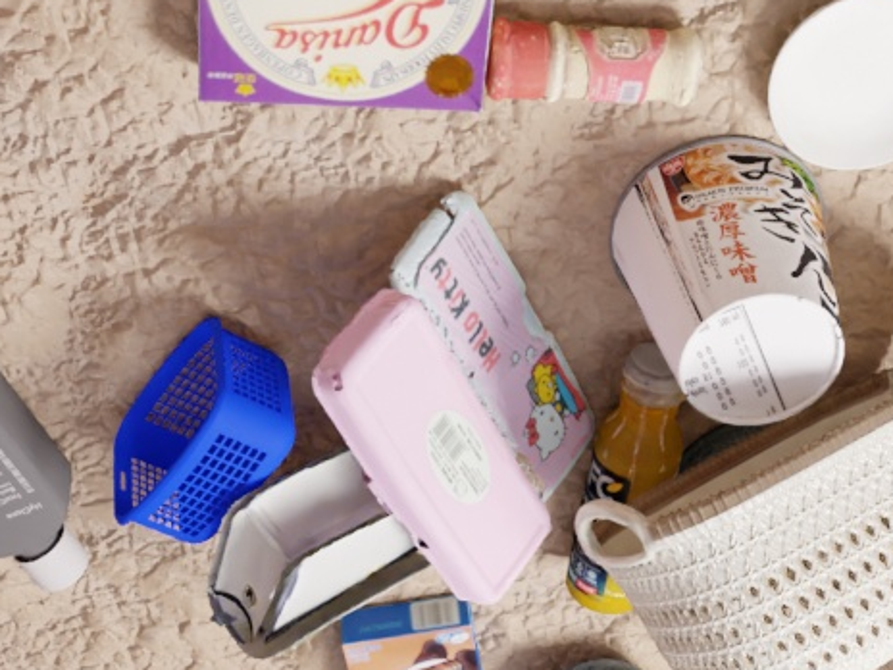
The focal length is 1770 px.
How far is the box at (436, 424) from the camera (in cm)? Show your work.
Endpoints: (452, 193), (496, 602)
Physical size: about 22.9 cm
Size in the image = sqrt((496 - 452)^2 + (602 - 193)^2) = 411 px
Depth = focal length * physical size / size in the image = 1770 * 22.9 / 411 = 98.6 cm
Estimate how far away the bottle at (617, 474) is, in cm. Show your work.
Endpoints: (665, 360), (579, 605)
Physical size: about 15.8 cm
Size in the image = sqrt((665 - 579)^2 + (605 - 360)^2) = 260 px
Depth = focal length * physical size / size in the image = 1770 * 15.8 / 260 = 107.6 cm
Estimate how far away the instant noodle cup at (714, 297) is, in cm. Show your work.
Endpoints: (727, 134), (727, 425)
Physical size: about 15.7 cm
Size in the image = 425 - 134 = 291 px
Depth = focal length * physical size / size in the image = 1770 * 15.7 / 291 = 95.5 cm
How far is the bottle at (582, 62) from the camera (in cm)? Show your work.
Endpoints: (488, 60), (703, 68)
Physical size: about 11.0 cm
Size in the image = sqrt((703 - 488)^2 + (68 - 60)^2) = 215 px
Depth = focal length * physical size / size in the image = 1770 * 11.0 / 215 = 90.6 cm
